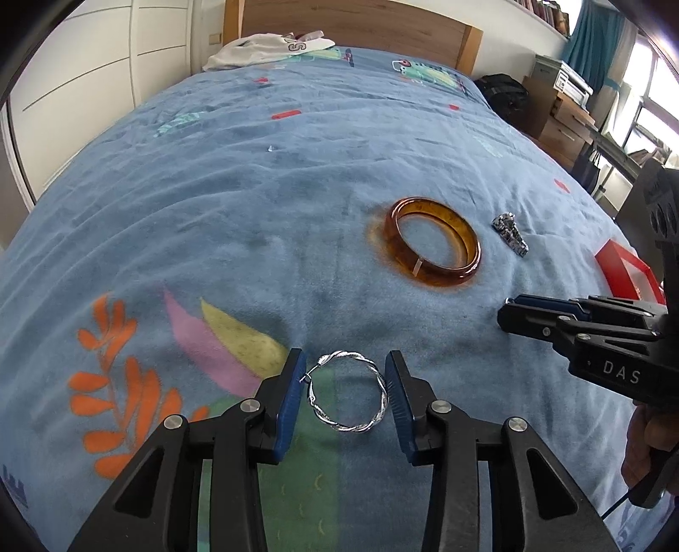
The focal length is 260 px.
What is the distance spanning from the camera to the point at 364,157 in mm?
234

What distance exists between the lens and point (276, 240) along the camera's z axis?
0.518ft

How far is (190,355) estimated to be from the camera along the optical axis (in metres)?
0.112

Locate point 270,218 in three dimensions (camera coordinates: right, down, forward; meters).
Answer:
(-0.050, -0.048, 0.167)

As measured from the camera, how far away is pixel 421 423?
68 millimetres

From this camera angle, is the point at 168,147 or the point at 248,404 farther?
the point at 168,147

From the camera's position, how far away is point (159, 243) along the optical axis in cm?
14.3

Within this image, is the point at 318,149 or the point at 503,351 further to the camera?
the point at 318,149

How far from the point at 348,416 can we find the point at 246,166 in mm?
209

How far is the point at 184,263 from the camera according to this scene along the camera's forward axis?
0.453ft

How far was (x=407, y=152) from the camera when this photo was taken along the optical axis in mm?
256

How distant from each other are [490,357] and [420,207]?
4.82 inches

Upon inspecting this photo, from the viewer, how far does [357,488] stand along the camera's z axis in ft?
0.298

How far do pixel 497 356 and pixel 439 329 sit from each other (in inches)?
1.72

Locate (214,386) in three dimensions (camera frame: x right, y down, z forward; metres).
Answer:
(-0.062, 0.046, 0.107)

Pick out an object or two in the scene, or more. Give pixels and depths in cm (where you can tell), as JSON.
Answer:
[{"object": "twisted silver hoop earring", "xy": [348, 393]}, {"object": "silver chain bracelet", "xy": [510, 234]}, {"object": "red box", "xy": [624, 272]}, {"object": "blue bedspread", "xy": [255, 212], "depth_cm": 16.8}, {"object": "amber bangle", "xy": [433, 242]}]

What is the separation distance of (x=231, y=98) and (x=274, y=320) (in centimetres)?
47.9

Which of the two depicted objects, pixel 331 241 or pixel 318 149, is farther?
pixel 318 149
